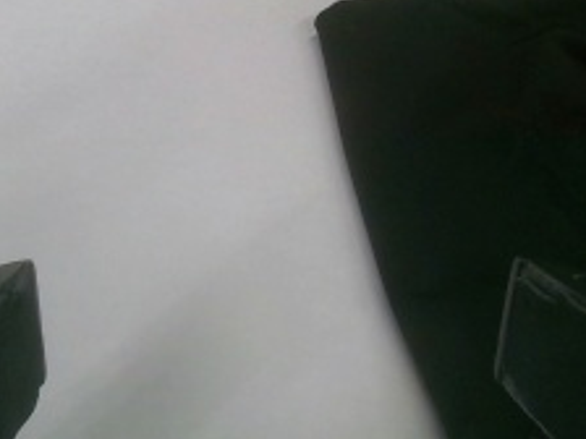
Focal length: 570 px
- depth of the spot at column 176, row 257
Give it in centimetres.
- around 16.3 cm
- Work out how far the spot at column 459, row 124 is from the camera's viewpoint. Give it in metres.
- around 0.203 m
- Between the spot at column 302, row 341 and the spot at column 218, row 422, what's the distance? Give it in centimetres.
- around 3.4 cm
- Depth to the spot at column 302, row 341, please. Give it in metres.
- around 0.160 m
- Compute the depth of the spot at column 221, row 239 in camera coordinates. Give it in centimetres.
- around 17.1 cm
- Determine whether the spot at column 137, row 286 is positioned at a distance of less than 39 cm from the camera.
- yes
